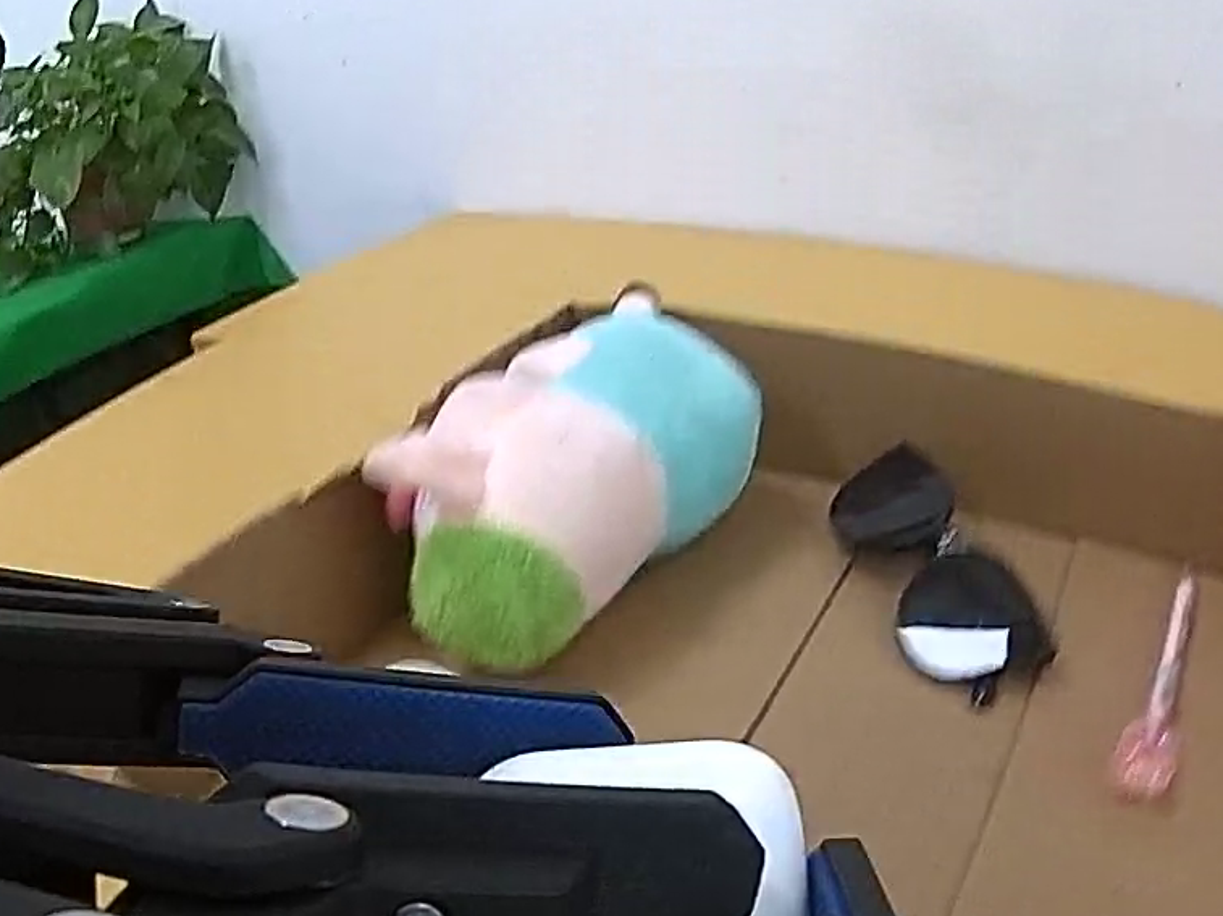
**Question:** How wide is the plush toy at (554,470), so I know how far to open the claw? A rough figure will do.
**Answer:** 97 millimetres.

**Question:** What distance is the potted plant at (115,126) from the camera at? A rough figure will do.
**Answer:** 998 millimetres.

